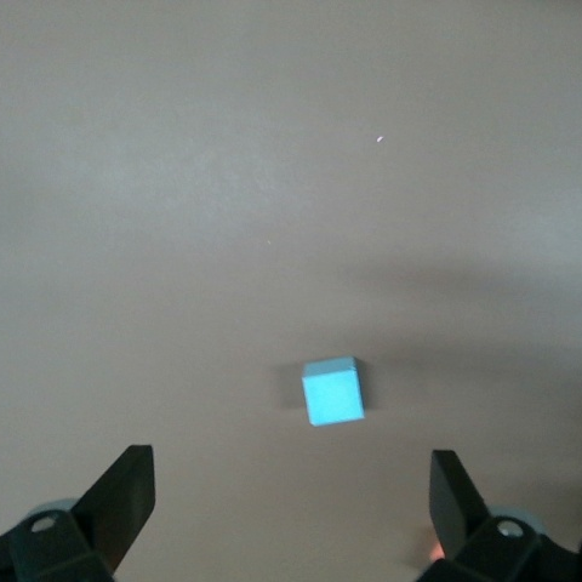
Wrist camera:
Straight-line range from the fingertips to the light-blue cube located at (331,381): 15.1 in.
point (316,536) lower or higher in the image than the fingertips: Lower.
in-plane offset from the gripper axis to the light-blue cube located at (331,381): Right: 0.8 in, then down: 2.7 in.
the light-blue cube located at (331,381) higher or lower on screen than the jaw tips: Higher.
